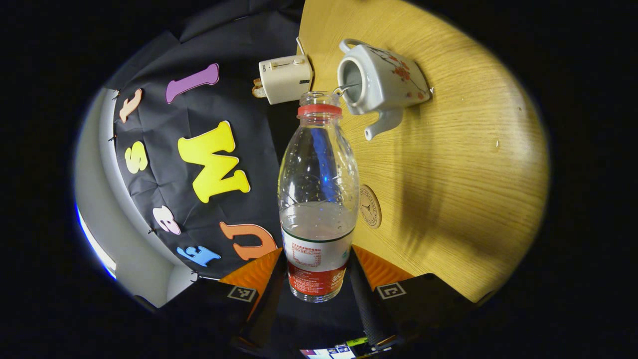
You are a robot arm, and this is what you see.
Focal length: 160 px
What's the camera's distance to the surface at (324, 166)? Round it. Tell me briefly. The scene depth at the surface at (324, 166) is 9 cm.
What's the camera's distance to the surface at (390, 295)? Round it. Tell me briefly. The scene depth at the surface at (390, 295) is 6 cm.
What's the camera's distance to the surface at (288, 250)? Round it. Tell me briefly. The scene depth at the surface at (288, 250) is 11 cm.
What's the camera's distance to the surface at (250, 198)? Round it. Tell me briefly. The scene depth at the surface at (250, 198) is 66 cm.
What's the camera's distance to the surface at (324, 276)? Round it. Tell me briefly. The scene depth at the surface at (324, 276) is 10 cm.
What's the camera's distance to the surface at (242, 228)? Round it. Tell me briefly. The scene depth at the surface at (242, 228) is 71 cm.
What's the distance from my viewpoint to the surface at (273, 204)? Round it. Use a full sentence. Measured from the camera, the surface at (273, 204) is 68 cm away.
